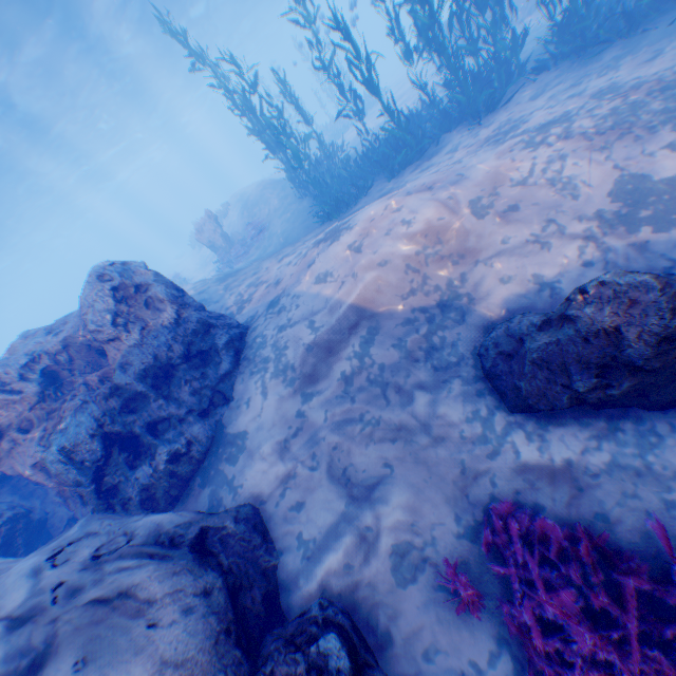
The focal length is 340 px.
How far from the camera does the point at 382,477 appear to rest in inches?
173

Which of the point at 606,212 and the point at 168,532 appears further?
the point at 606,212

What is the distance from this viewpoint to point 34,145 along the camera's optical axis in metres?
23.5

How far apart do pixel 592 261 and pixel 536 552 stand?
154 inches

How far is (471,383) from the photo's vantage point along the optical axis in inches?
184

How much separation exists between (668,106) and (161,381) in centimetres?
947

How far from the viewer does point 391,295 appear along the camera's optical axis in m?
5.69

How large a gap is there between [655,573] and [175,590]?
454cm

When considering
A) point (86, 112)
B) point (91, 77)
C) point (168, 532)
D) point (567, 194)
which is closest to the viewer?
point (168, 532)

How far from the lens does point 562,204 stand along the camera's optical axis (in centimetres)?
529

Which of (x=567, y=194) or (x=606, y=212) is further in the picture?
(x=567, y=194)

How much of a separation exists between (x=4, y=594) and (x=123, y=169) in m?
56.7

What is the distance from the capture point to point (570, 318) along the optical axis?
3.32 meters

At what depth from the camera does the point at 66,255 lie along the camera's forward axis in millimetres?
67188

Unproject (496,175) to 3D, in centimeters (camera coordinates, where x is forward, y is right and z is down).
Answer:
(605, 284, -290)

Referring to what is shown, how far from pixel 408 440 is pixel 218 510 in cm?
300

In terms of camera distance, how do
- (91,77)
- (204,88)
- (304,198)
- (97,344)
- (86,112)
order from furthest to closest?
(204,88)
(86,112)
(91,77)
(304,198)
(97,344)

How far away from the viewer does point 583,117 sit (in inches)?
239

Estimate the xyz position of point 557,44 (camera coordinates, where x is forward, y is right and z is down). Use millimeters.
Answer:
(8773, 5689, -7608)

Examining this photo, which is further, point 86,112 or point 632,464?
point 86,112

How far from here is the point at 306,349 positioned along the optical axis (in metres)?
5.83

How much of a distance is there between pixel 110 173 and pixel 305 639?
55.2 meters

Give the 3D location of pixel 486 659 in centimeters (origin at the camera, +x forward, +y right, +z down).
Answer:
(320, 141, 305)
